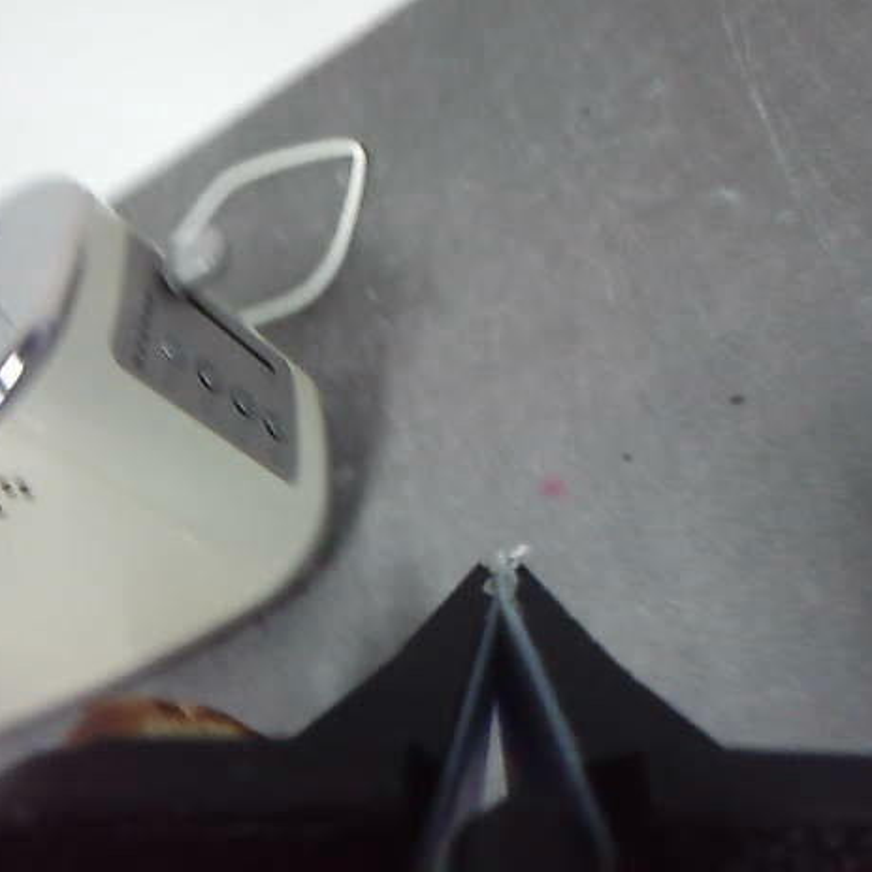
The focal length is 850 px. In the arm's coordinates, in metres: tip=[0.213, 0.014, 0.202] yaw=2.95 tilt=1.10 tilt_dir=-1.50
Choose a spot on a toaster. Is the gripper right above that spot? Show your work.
Toaster: pixel (112, 462)
Spot straight below the gripper: (785, 839)
Gap right in the image ≈ -0.196 m
Gap up in the image ≈ 0.119 m
Image right, in the arm's axes = (cos(yaw), sin(yaw)) = (cos(2.95), sin(2.95)) = (-0.982, 0.190)
Image up, in the arm's axes = (-sin(yaw), cos(yaw)) = (-0.190, -0.982)
Move = gap right * image right + gap up * image up = -0.196 * (-0.982, 0.190) + 0.119 * (-0.190, -0.982) = (0.170, -0.154) m
Target = tip + move = (0.213, 0.014) + (0.170, -0.154) = (0.383, -0.140) m
Length of the move = sqrt(0.170^2 + (-0.154)^2) = 0.229 m
Lined up (within 0.02 m)? 0.229 >= 0.02, so no
